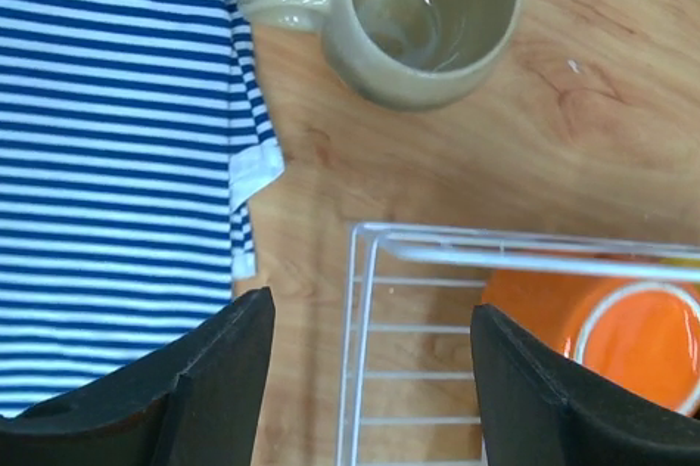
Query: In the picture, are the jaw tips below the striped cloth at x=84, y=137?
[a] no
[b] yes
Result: b
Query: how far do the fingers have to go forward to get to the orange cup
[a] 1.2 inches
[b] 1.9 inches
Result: b
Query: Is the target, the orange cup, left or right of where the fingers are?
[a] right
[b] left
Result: a
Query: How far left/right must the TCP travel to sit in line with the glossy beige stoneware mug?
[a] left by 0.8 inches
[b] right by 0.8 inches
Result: b
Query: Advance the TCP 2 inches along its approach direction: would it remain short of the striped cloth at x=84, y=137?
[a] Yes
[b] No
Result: a
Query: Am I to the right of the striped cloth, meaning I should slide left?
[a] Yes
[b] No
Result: a
